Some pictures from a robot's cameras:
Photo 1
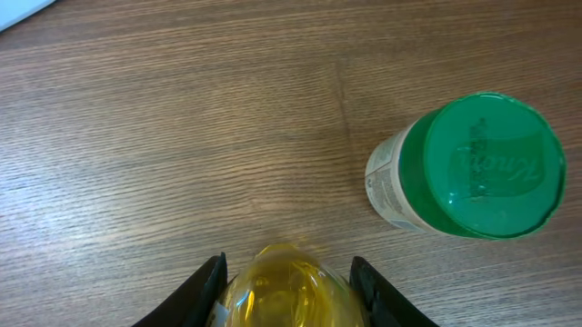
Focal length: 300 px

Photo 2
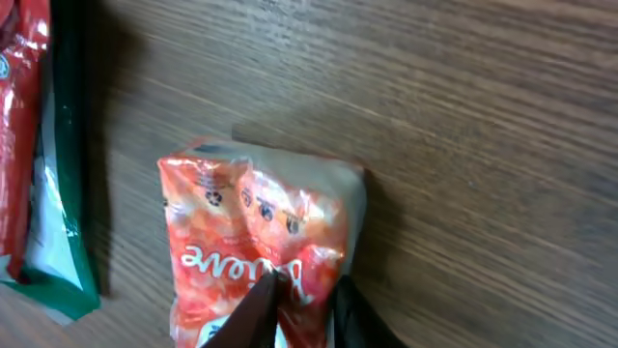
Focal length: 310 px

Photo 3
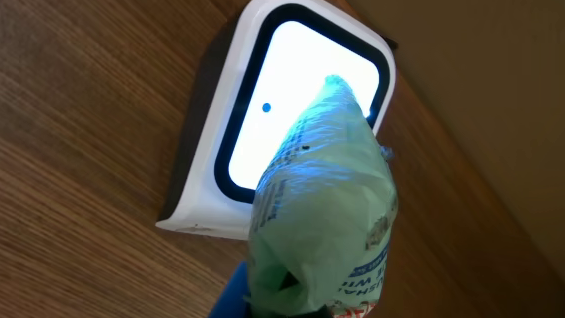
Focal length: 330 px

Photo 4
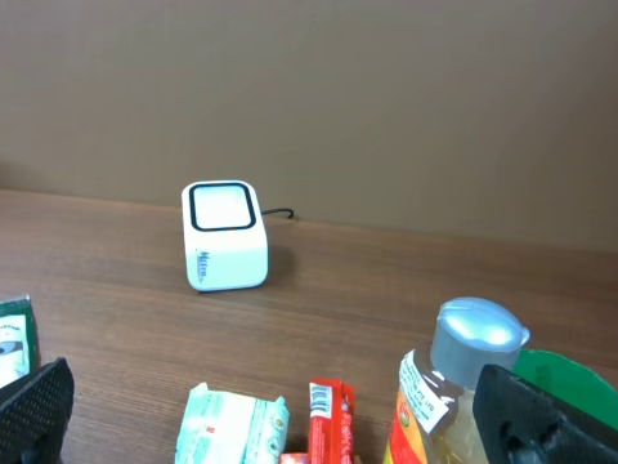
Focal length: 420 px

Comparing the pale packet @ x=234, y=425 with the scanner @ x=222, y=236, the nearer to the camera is the pale packet.
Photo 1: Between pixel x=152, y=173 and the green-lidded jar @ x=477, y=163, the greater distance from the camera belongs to pixel x=152, y=173.
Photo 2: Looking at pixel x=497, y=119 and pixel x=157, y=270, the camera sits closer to pixel x=497, y=119.
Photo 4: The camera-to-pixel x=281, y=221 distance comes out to 63.6cm.
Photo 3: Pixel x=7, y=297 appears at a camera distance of 14.6cm.
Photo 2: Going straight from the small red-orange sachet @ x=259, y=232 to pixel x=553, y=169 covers 7.5cm.
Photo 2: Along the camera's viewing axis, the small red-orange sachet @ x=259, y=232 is 8.9cm out.
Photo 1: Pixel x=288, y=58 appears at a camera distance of 22.1cm.
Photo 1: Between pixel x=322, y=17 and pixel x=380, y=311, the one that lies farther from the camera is pixel x=322, y=17.
